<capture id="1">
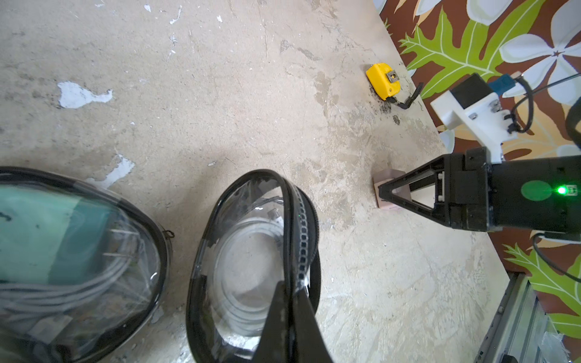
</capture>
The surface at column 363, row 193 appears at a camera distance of 26 cm.
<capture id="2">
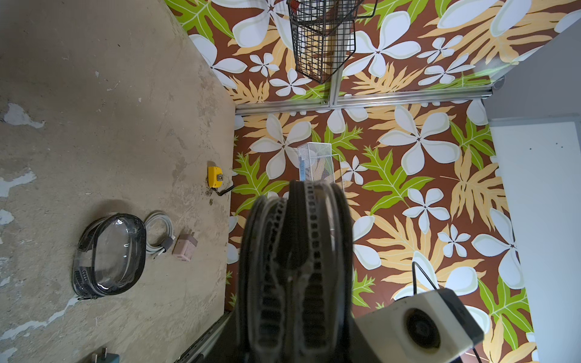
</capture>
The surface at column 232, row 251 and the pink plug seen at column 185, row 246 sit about 35 cm from each other.
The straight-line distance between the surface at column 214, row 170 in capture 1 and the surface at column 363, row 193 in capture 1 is 18 cm.
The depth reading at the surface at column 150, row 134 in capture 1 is 16 cm.
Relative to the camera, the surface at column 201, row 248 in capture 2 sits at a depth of 54 cm.
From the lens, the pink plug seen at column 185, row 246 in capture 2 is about 44 cm away.
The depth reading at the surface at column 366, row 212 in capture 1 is 25 cm.
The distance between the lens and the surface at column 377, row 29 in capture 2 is 51 cm.
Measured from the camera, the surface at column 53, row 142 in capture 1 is 13 cm away.
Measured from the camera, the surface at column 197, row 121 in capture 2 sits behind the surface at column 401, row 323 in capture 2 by 40 cm.
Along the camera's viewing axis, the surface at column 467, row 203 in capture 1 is 17 cm out.
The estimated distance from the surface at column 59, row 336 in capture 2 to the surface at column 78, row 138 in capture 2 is 23 cm.
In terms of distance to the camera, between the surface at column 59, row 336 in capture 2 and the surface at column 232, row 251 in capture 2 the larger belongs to the surface at column 232, row 251 in capture 2.
